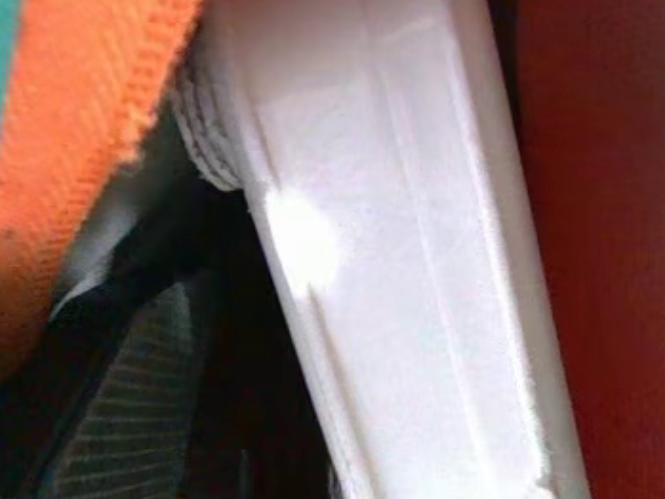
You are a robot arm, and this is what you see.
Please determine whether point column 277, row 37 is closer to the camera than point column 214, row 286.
yes
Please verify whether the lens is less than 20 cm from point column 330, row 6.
yes
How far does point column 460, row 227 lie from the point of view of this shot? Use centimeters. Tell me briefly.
Roughly 6.8 cm from the viewpoint.
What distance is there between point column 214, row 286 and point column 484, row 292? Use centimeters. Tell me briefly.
Close to 3.8 cm.
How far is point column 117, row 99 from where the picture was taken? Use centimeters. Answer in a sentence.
The camera is 6.2 cm from point column 117, row 99.
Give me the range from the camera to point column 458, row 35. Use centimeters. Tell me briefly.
6.5 cm.
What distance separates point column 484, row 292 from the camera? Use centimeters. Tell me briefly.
7.0 cm from the camera.
